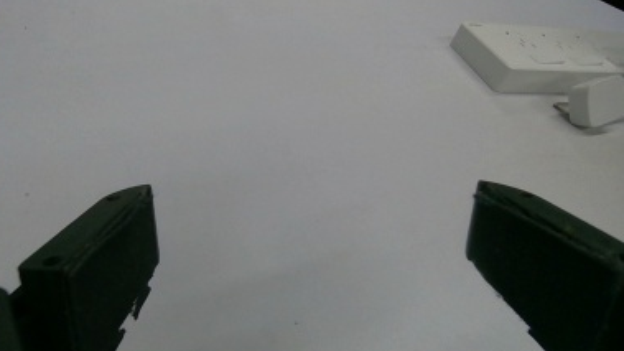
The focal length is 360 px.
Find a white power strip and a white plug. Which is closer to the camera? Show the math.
White power strip: pixel (540, 55), depth ≈ 32.7 cm
White plug: pixel (596, 102), depth ≈ 28.2 cm
Compare the depths: 28.2 < 32.7
Closer: white plug
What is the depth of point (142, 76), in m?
0.266
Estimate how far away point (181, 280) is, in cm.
16.5
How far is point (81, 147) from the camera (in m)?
0.212
